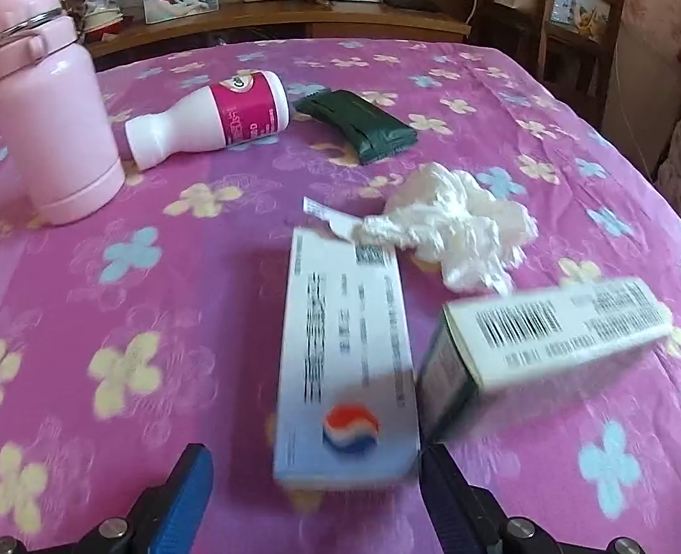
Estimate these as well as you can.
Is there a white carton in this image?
Yes.
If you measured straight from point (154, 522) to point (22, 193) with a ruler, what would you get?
Somewhere around 31.2 centimetres.
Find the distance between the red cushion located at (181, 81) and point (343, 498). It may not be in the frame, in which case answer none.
none
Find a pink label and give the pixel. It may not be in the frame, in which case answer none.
(249, 110)
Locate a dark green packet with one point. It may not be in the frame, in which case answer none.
(359, 125)
